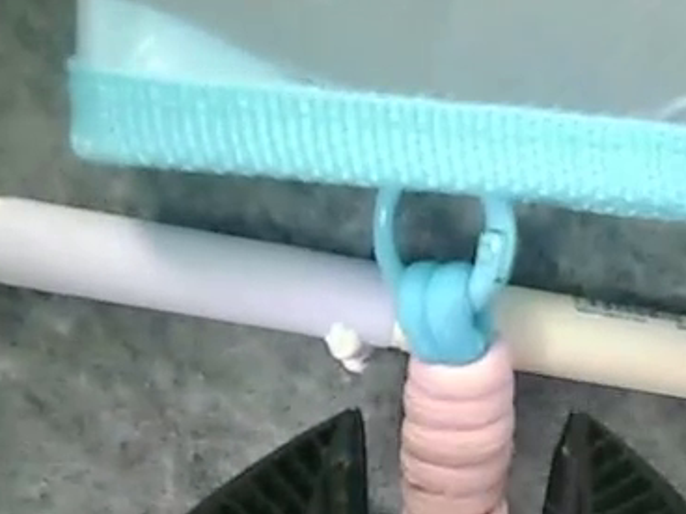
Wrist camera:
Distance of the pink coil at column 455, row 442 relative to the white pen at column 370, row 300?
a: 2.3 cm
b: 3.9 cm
a
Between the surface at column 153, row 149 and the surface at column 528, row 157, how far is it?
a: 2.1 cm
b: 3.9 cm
b
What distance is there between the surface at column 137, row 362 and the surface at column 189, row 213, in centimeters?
2.5 cm
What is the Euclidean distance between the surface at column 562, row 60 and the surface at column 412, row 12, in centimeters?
2.2 cm
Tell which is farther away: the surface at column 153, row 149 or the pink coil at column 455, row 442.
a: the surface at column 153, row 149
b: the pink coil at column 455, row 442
b
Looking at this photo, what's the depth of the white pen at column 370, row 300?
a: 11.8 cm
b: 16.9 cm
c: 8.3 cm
a
